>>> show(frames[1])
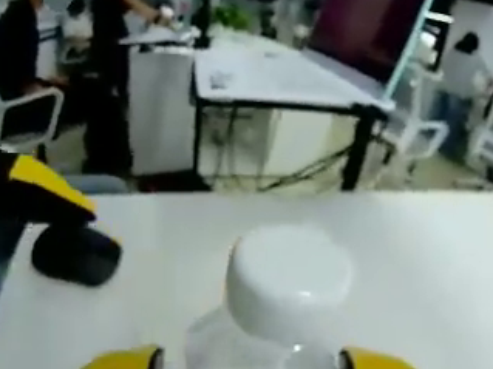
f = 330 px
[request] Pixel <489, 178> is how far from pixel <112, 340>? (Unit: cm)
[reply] about 331.3 cm
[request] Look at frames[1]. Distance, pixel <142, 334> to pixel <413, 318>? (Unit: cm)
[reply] about 25.5 cm
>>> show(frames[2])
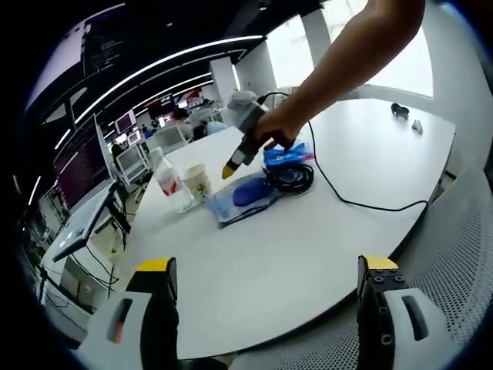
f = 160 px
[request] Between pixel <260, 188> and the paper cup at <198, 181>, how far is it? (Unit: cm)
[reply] about 15.1 cm
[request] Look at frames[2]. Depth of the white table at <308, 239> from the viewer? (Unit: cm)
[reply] about 25.3 cm
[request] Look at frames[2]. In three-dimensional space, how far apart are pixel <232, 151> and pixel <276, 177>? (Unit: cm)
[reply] about 36.2 cm
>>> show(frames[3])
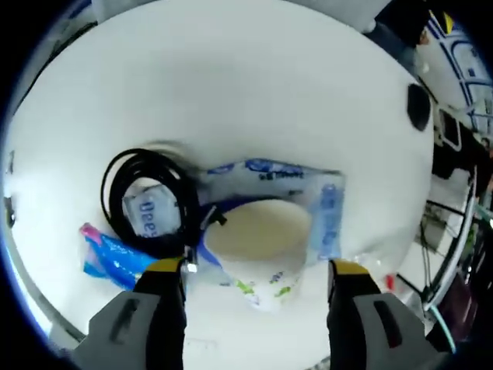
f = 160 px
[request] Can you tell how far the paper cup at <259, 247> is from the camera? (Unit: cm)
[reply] about 9.2 cm
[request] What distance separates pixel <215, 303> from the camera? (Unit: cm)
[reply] about 18.3 cm
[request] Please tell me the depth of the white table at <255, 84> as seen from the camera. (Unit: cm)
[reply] about 13.4 cm
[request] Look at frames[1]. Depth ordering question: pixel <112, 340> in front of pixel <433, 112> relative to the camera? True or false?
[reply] true
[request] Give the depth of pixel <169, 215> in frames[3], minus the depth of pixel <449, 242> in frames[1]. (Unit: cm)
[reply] -26.3 cm
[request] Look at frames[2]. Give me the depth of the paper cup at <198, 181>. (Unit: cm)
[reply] about 37.1 cm
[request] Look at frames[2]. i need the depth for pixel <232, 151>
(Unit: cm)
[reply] about 67.1 cm
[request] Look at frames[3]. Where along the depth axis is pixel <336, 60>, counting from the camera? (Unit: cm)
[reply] about 13.3 cm
